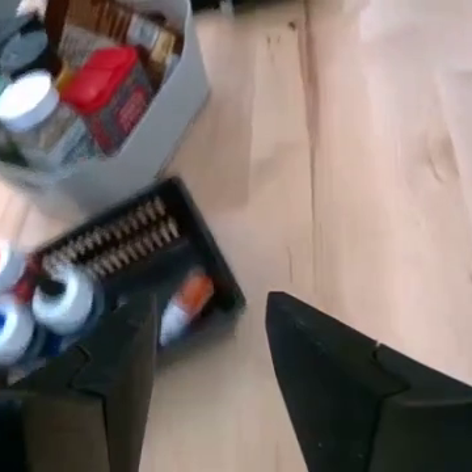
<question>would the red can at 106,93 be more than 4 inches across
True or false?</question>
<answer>False.</answer>
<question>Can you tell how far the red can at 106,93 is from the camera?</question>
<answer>12.4 inches.</answer>
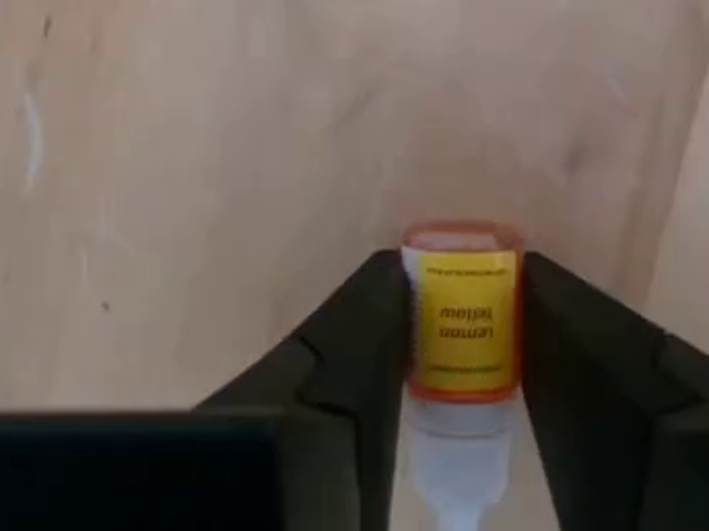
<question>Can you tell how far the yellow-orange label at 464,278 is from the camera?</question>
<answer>3.6 inches.</answer>
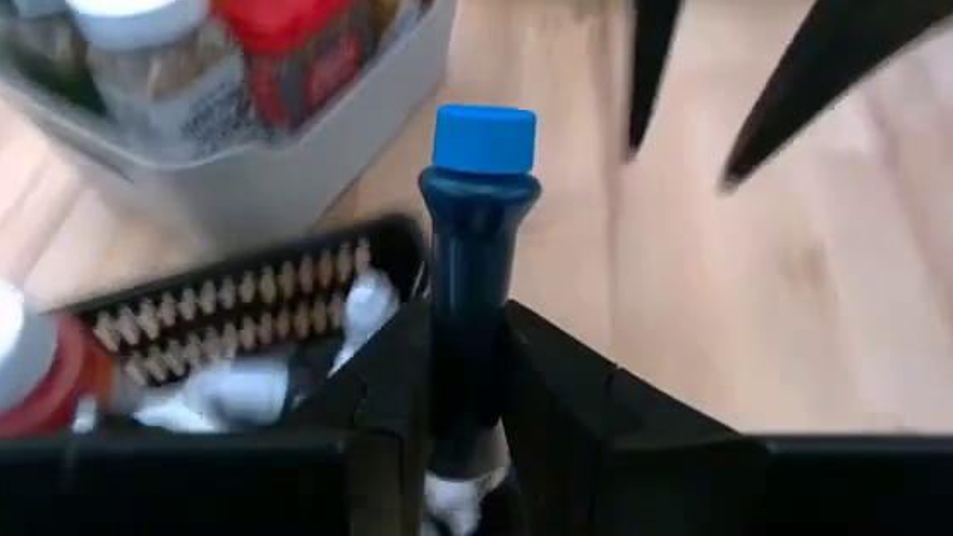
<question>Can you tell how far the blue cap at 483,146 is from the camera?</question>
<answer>3.2 inches.</answer>
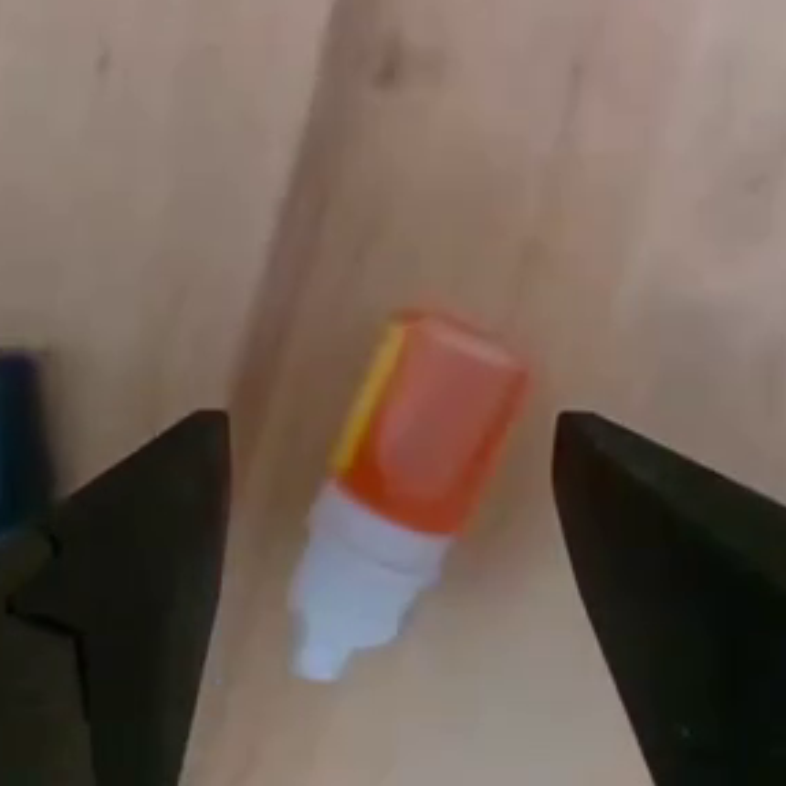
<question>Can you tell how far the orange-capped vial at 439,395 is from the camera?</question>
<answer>4.2 inches.</answer>
